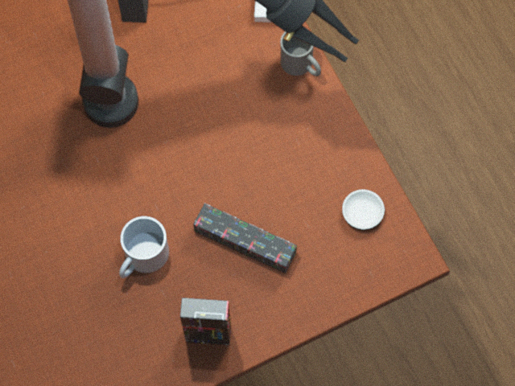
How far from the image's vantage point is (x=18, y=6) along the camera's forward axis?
9.479 ft

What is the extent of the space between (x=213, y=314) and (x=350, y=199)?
0.413 meters

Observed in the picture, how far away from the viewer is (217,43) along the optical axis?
2853 millimetres

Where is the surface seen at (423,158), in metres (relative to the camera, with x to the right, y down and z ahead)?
(0.423, -0.087, 3.517)

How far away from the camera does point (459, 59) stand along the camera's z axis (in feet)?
11.869

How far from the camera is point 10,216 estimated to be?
2.719 meters

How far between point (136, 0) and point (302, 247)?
1.977ft

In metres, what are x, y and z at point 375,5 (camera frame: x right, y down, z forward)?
(0.314, -0.500, 3.679)

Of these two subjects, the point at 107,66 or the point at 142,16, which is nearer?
the point at 107,66

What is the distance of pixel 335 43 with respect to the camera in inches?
143.29

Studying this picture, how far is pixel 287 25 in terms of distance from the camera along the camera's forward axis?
2406mm

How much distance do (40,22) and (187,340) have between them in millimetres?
759

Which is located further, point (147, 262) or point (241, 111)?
point (241, 111)

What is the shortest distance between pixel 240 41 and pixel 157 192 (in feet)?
1.221

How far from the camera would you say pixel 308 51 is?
2.749 metres

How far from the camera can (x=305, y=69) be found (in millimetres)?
2809
